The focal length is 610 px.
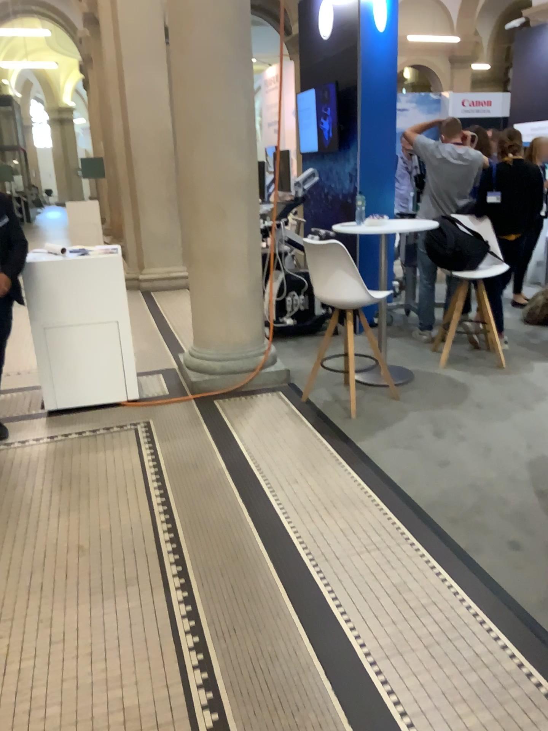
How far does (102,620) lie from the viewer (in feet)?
7.01

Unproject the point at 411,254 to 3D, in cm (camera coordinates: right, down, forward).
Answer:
(102, -82, 458)

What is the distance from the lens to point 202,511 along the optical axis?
2.80m

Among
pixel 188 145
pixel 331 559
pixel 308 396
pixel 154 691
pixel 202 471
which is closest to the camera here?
pixel 154 691

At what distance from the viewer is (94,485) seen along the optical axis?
3068 millimetres

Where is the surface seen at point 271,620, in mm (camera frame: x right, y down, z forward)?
(-14, 876, 2094)

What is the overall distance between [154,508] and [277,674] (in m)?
1.15

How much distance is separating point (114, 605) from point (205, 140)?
2843 mm

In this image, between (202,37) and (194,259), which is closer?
(202,37)

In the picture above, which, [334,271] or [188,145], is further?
[188,145]

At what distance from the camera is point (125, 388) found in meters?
4.11

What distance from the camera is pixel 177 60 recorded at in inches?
148

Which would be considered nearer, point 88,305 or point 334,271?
point 334,271

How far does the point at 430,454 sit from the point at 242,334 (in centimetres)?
166

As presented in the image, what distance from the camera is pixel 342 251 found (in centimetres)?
362

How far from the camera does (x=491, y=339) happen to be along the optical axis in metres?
4.62

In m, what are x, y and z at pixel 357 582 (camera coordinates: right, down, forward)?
(0.30, 0.81, 2.27)

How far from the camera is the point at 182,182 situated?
3980 mm

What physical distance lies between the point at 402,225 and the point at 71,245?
224 cm

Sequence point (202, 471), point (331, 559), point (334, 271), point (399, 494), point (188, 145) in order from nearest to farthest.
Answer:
point (331, 559) → point (399, 494) → point (202, 471) → point (334, 271) → point (188, 145)

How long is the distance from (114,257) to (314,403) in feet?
5.25

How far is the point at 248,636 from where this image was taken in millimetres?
2021

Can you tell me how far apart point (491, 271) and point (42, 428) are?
10.6 feet
